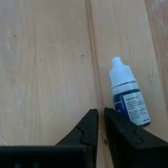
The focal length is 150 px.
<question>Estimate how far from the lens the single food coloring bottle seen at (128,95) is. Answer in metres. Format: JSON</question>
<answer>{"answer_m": 0.096}</answer>
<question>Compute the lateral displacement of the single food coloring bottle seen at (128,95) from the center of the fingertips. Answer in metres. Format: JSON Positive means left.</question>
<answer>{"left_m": -0.017}</answer>
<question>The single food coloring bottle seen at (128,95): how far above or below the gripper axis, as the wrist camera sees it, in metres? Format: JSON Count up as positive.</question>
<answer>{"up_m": 0.017}</answer>
